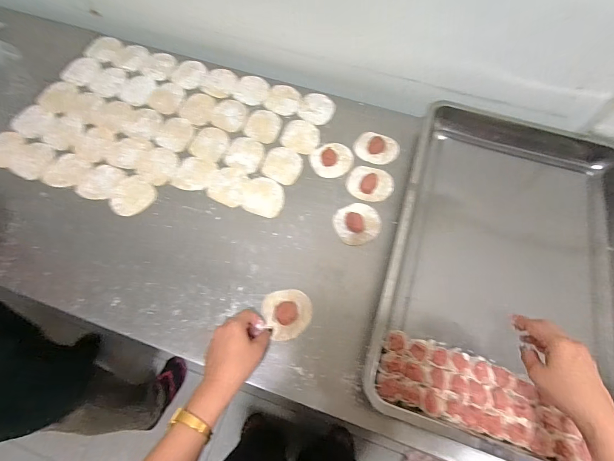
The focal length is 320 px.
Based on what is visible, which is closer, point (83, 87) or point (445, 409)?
point (445, 409)

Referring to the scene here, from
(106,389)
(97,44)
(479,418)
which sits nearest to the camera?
(479,418)

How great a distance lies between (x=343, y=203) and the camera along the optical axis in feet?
1.953

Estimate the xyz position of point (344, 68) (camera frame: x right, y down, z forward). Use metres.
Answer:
(0.084, -0.360, 0.717)

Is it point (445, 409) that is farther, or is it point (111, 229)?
point (111, 229)

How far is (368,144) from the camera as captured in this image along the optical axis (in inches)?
25.70

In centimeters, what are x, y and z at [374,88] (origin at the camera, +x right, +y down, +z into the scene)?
(14.8, -31.3, 71.1)

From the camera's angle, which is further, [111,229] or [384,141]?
[384,141]

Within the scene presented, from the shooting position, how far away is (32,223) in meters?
0.567

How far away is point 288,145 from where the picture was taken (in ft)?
2.143

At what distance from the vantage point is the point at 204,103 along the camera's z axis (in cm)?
69.4

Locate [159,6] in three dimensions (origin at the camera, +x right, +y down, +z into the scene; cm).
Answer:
(-35.2, -53.5, 77.0)

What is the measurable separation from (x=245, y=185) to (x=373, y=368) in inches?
15.08

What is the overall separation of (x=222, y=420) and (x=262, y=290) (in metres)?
0.811

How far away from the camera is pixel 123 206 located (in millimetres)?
582

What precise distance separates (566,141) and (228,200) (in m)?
0.660

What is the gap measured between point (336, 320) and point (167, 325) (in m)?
0.262

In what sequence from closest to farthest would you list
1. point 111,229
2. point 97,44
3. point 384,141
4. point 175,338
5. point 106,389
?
1. point 175,338
2. point 111,229
3. point 384,141
4. point 97,44
5. point 106,389

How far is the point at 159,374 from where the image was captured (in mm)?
1123

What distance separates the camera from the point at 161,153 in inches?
24.91

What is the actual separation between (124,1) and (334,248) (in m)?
0.788

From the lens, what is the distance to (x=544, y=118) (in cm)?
65.0

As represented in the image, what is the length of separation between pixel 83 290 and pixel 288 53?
625mm
